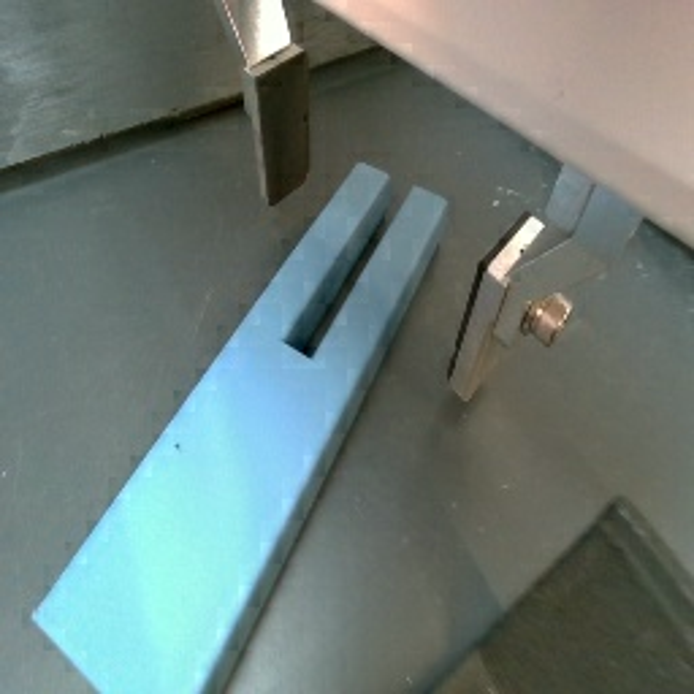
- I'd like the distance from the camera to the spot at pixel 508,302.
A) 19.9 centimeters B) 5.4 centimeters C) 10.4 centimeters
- C
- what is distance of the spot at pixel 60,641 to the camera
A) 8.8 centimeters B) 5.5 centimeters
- A
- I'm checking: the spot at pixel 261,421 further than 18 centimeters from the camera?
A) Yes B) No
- B
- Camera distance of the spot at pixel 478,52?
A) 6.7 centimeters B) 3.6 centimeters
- A
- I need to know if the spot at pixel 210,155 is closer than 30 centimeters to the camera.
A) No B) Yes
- B
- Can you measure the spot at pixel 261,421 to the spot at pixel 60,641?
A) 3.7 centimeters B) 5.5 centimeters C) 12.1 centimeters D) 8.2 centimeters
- B
